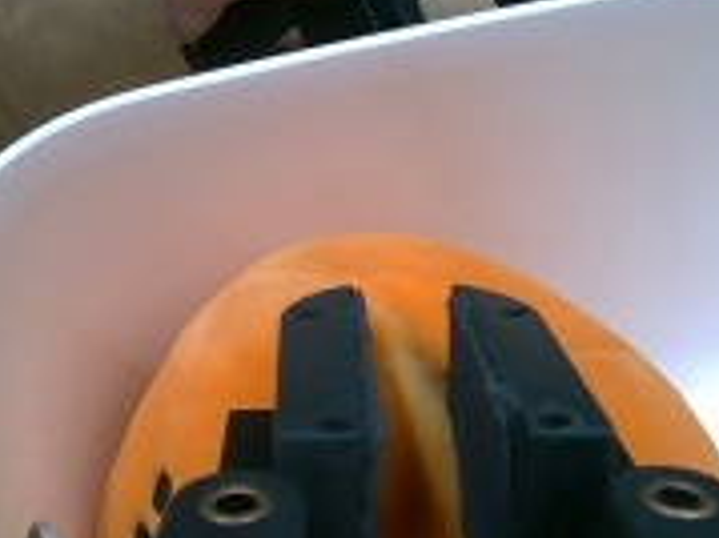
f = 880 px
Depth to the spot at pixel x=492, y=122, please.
6.5 inches
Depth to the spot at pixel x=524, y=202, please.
7.3 inches
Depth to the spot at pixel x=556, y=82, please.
6.3 inches
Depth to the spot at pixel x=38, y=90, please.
10.9 inches
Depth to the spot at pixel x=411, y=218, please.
7.1 inches
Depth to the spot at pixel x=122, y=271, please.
6.4 inches
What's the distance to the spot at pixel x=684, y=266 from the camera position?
8.8 inches
